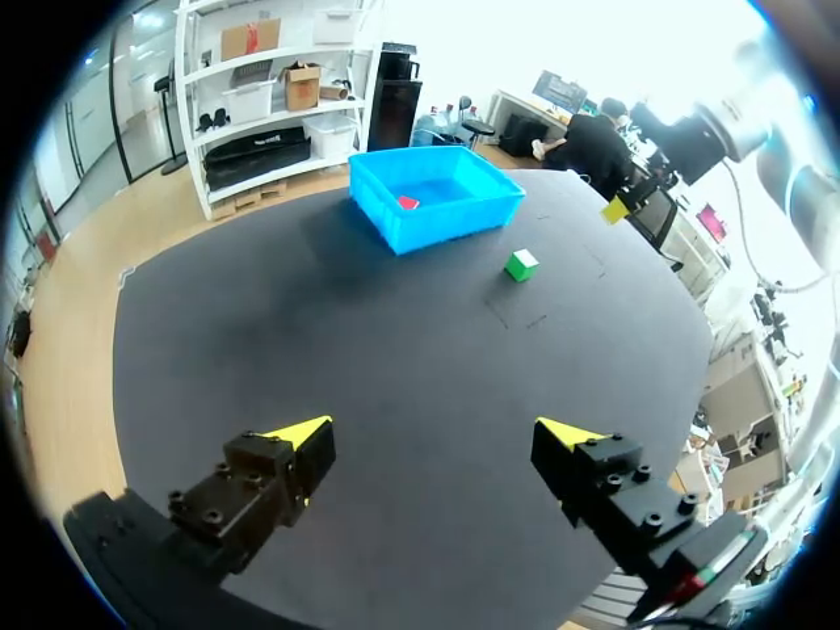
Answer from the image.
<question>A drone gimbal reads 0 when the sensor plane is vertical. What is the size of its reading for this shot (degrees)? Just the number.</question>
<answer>55</answer>
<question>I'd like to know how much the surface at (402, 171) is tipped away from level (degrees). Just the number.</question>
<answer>84</answer>
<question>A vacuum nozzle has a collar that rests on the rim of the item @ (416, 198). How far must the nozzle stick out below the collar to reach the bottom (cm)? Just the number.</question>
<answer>6.6</answer>
